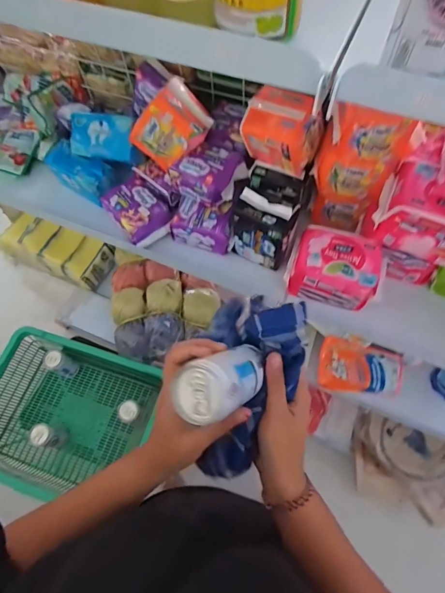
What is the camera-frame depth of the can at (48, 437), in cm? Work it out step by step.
Edges: (28, 435), (67, 436)
True size across the line of sight ≈ 9.6 cm
Apparent size = √((67 - 28)² + (436 - 435)²) = 39 px
Focal length ≈ 370 px
Distance = focal length · true size / apparent size = 370 · 9.6 / 39 = 91.1 cm
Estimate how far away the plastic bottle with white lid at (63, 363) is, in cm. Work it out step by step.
Edges: (44, 356), (78, 371)
True size across the line of sight ≈ 9.6 cm
Apparent size = √((78 - 44)² + (371 - 356)²) = 37 px
Distance = focal length · true size / apparent size = 370 · 9.6 / 37 = 96.0 cm
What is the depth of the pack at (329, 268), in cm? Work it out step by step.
Edges: (291, 258), (383, 279)
True size across the line of sight ≈ 15.3 cm
Apparent size = √((383 - 291)² + (279 - 258)²) = 94 px
Distance = focal length · true size / apparent size = 370 · 15.3 / 94 = 60.2 cm
